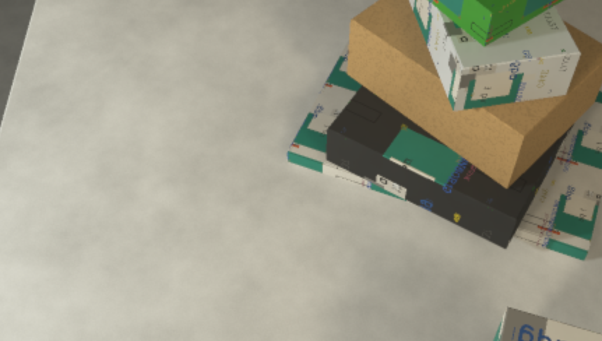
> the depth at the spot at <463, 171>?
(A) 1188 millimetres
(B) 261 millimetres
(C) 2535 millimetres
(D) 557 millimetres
D
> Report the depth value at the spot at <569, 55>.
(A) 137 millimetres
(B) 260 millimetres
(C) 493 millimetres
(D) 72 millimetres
C
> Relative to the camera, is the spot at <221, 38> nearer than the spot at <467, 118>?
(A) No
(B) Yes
A
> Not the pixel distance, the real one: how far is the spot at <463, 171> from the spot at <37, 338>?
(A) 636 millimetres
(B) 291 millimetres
B
